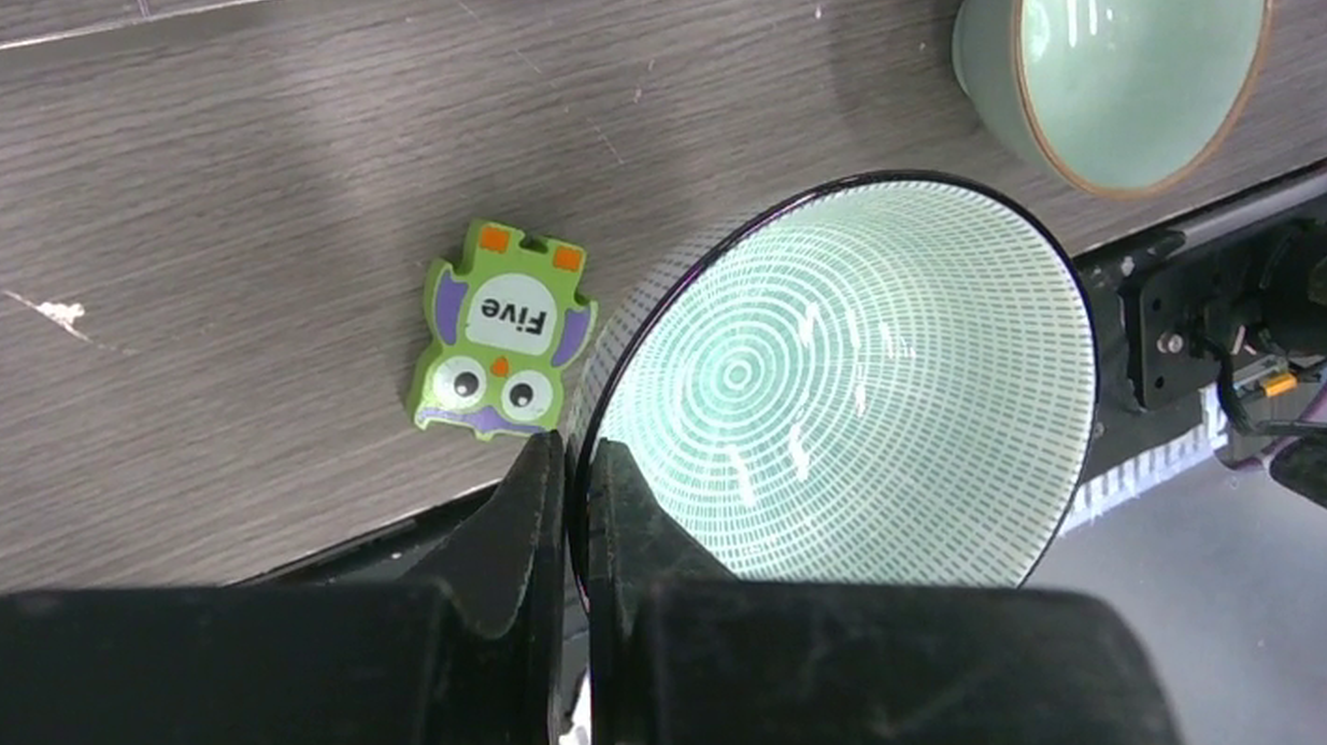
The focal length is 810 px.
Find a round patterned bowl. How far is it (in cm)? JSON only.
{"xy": [841, 374], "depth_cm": 18.3}
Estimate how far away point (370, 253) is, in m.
0.257
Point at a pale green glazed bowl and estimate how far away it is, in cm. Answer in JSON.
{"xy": [1112, 25], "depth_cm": 31.0}
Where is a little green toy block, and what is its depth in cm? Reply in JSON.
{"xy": [513, 318], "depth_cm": 25.9}
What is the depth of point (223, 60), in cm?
23.1
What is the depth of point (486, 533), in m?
0.093
